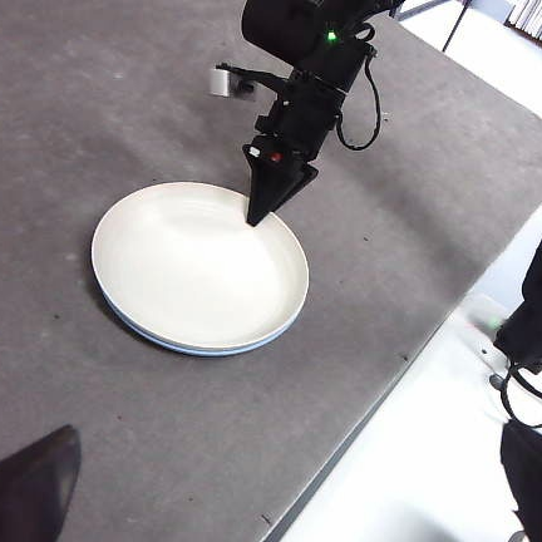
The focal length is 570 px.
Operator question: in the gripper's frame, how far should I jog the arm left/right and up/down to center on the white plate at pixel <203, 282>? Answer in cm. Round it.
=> left 9, down 10
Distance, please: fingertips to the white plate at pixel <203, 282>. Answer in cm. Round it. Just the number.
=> 44
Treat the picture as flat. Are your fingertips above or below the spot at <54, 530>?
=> above
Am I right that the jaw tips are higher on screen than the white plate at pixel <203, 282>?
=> no
